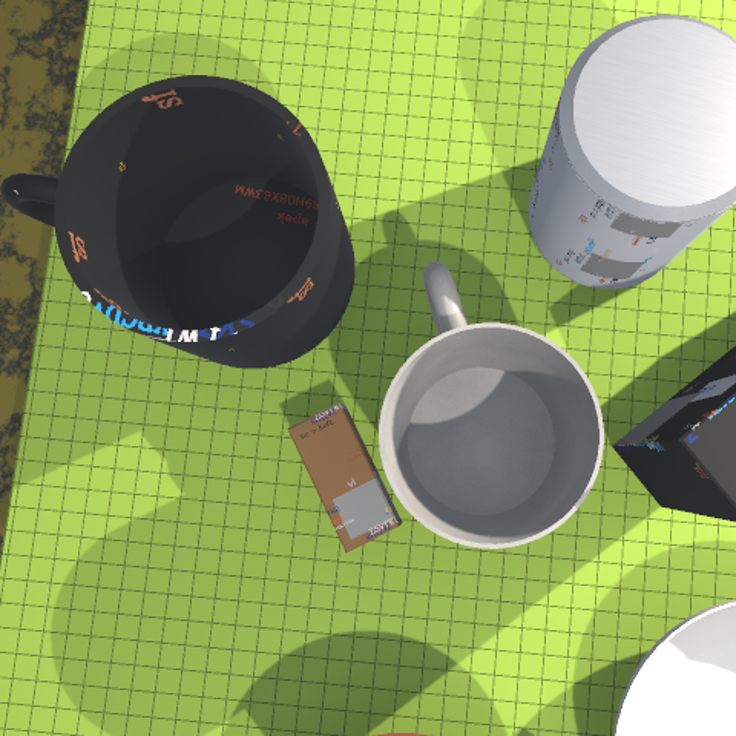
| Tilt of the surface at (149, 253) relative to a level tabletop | 89 deg |
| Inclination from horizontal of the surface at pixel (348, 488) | 0 deg |
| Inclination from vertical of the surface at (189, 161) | 1 deg |
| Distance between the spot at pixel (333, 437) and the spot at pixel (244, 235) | 10.7 centimetres |
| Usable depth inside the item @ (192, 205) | 8.7 centimetres |
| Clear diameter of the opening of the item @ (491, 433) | 7.6 centimetres |
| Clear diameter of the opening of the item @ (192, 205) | 8.9 centimetres |
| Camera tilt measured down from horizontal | 81 deg |
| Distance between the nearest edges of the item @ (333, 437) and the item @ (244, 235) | 3.0 centimetres |
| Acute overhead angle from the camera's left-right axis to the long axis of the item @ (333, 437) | 64 deg |
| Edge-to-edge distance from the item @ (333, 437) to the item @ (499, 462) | 1.1 centimetres |
